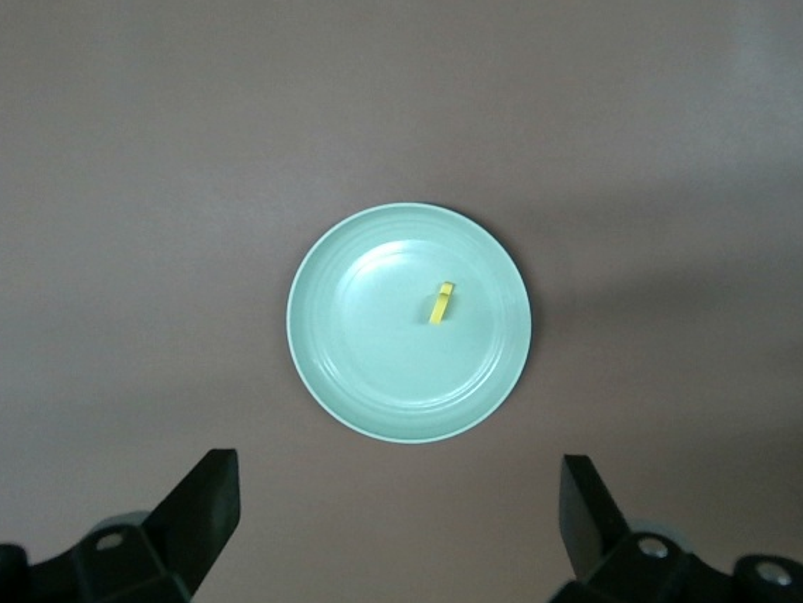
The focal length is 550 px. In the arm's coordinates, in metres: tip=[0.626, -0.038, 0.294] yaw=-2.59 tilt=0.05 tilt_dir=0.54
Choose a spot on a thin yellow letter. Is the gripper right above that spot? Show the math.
Thin yellow letter: pixel (443, 302)
Going straight down, the gripper lands at: (441, 320)
Error right in the picture ≈ 0.002 m
Error up in the picture ≈ 0.014 m
Picture right, in the arm's axes = (cos(yaw), sin(yaw)) = (cos(-2.59), sin(-2.59)) = (-0.852, -0.524)
Picture up, in the arm's axes = (-sin(yaw), cos(yaw)) = (0.524, -0.852)
Move = error right × picture right + error up × picture up = 0.002 × (-0.852, -0.524) + 0.014 × (0.524, -0.852) = (0.006, -0.013) m
New position = tip + move = (0.626, -0.038) + (0.006, -0.013) = (0.632, -0.051) m
Length of the move = √(0.006² + (-0.013)²) = 0.014 m
Lined up (within 0.02 m)? 0.014 < 0.02, so yes
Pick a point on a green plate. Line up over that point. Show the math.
Green plate: pixel (362, 354)
Going straight down, the gripper lands at: (441, 320)
Error right in the picture ≈ -0.069 m
Error up in the picture ≈ -0.032 m
Picture right, in the arm's axes = (cos(yaw), sin(yaw)) = (cos(-2.59), sin(-2.59)) = (-0.852, -0.524)
Picture up, in the arm's axes = (-sin(yaw), cos(yaw)) = (0.524, -0.852)
Move = error right × picture right + error up × picture up = -0.069 × (-0.852, -0.524) + (-0.032) × (0.524, -0.852) = (0.042, 0.063) m
New position = tip + move = (0.626, -0.038) + (0.042, 0.063) = (0.668, 0.025) m
Length of the move = √(0.042² + 0.063²) = 0.076 m
Lined up already (within 0.02 m)? 0.076 ≥ 0.02, so no
